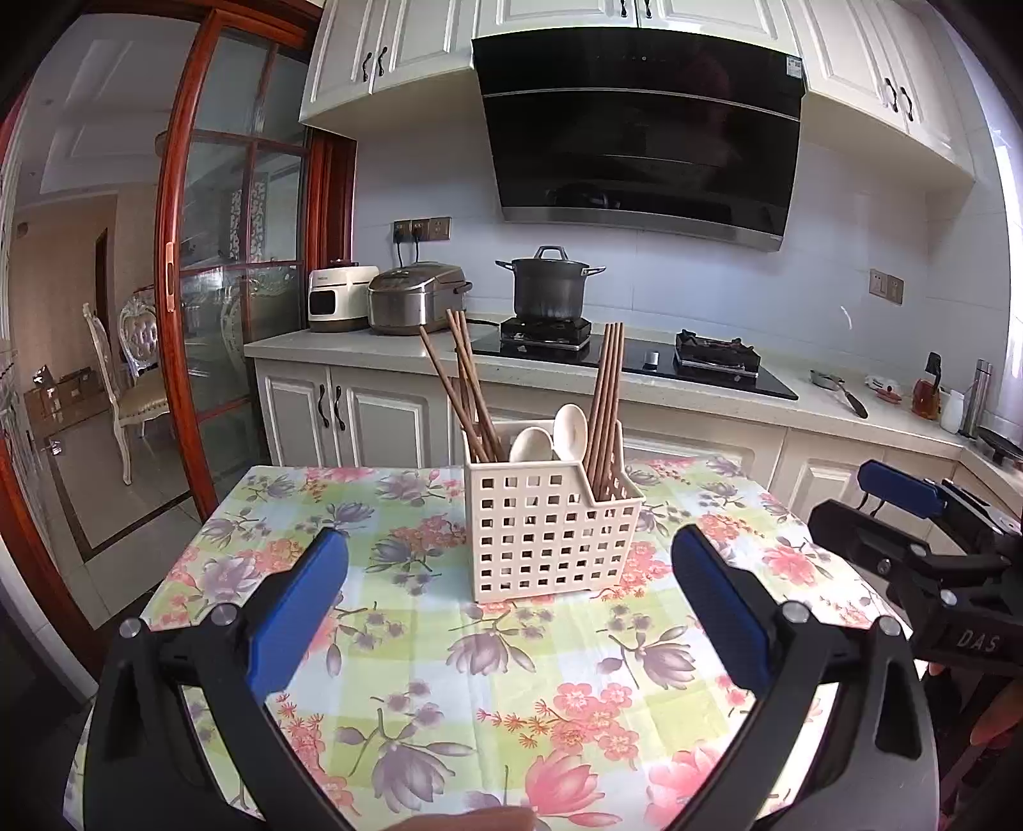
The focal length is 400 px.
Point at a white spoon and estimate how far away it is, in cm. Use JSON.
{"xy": [531, 445], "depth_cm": 33.8}
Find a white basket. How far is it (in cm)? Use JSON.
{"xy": [541, 535], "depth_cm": 30.8}
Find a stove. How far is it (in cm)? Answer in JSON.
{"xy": [729, 365], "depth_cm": 86.4}
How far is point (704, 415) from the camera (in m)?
0.714
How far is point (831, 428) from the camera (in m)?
0.602
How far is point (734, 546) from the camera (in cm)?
40.6
